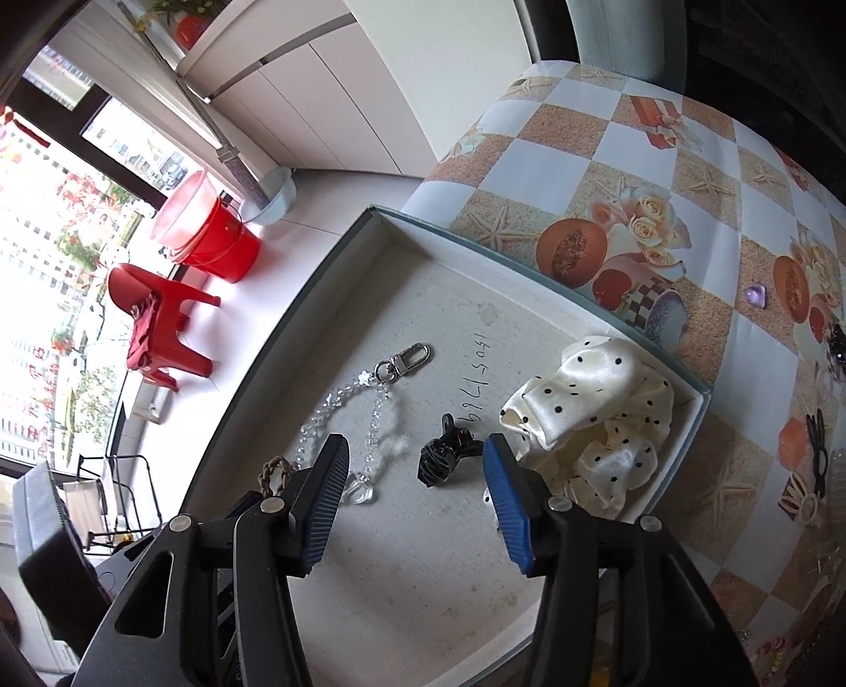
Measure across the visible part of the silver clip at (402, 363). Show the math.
Actual size ≈ 3.5 cm
Opposite edges: (376, 377), (430, 349)
Size in pixels = sqrt((430 - 376)^2 + (377 - 349)^2) = 61 px
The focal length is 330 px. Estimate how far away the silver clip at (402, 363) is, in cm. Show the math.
Distance = focal length * actual size / size in pixels = 330 * 3.5 / 61 = 18.9 cm
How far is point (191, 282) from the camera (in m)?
1.349
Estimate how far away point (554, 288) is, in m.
0.134
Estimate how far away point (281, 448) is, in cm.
19.7
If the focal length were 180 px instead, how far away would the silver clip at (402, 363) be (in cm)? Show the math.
Distance = focal length * actual size / size in pixels = 180 * 3.5 / 61 = 10.3 cm
